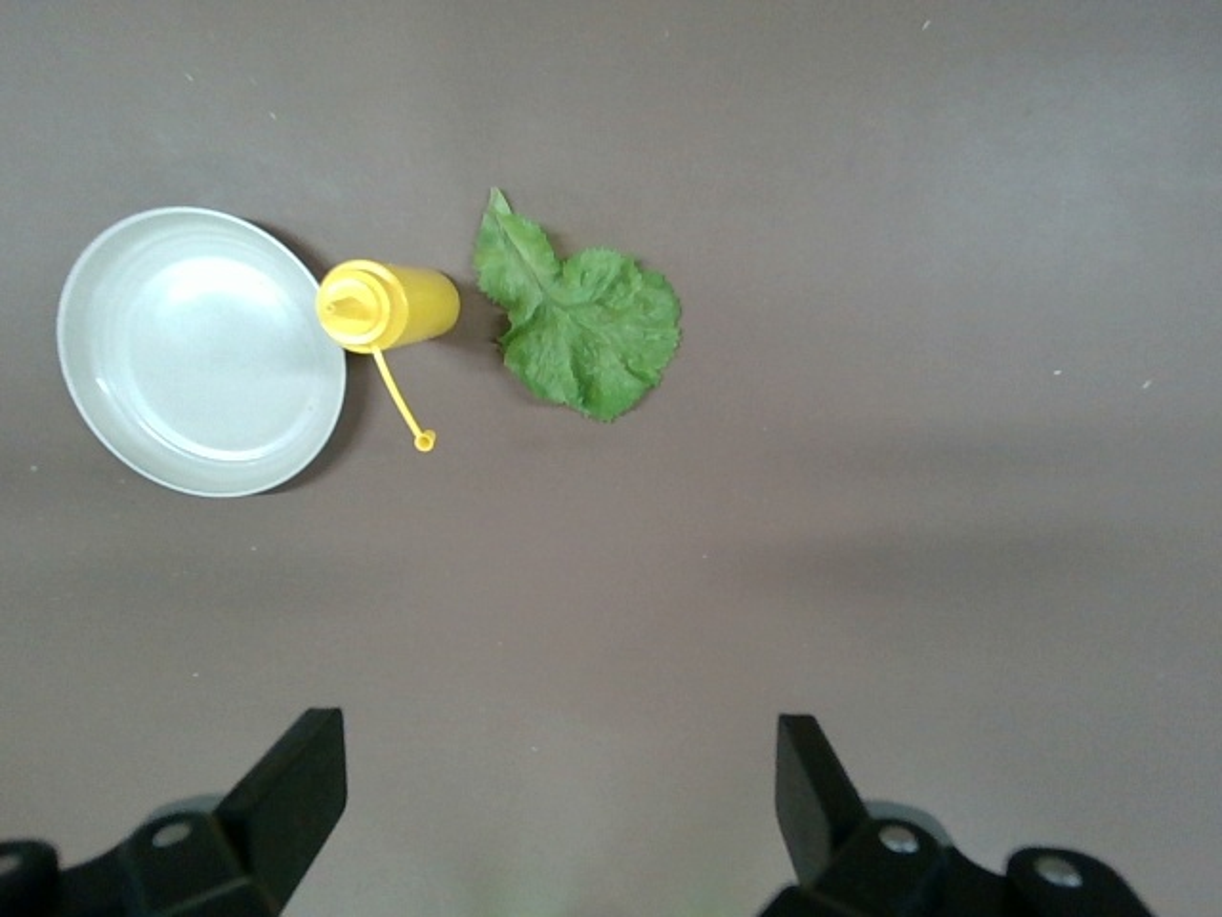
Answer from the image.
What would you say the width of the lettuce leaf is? 101 mm
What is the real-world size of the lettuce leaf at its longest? 147 mm
